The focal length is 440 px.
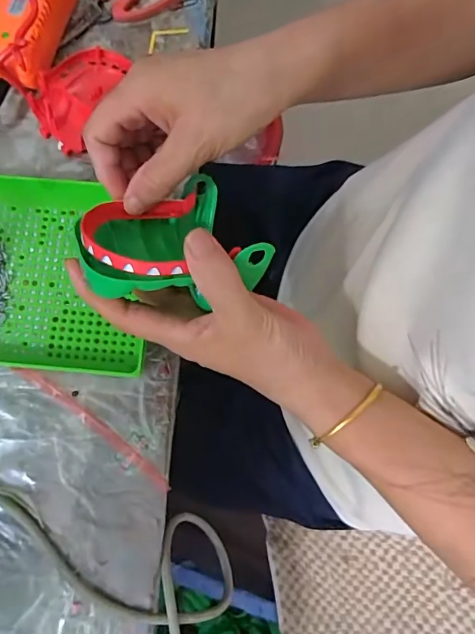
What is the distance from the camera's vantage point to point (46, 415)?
1.075ft

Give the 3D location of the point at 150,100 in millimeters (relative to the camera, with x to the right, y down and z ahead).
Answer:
(-49, -115, 235)

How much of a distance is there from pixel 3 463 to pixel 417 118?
1.652ft

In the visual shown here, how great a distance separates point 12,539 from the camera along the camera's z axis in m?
0.30

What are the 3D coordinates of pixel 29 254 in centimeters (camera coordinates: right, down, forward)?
(-17.1, -5.0, 34.0)

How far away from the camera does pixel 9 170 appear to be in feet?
1.21

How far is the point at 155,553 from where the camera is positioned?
1.066 ft

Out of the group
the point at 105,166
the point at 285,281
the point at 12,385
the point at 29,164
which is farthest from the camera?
the point at 285,281

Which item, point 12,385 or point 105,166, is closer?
point 105,166

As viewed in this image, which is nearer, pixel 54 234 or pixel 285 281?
pixel 54 234

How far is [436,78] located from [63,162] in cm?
29.2

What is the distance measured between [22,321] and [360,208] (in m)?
0.28

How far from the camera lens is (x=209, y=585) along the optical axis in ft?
1.82

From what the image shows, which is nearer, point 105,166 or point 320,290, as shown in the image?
point 105,166

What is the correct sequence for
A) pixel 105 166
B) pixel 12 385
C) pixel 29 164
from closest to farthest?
pixel 105 166, pixel 12 385, pixel 29 164

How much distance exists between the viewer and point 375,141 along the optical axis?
1.636ft

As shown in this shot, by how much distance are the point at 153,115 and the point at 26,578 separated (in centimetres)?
32.5

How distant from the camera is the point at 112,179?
26.1cm

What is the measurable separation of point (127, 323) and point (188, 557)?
0.44 meters

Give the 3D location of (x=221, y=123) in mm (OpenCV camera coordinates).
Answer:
(-11, -103, 238)

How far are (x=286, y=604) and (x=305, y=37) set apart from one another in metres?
0.60

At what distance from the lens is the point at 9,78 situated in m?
0.35

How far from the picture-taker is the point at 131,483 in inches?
12.90
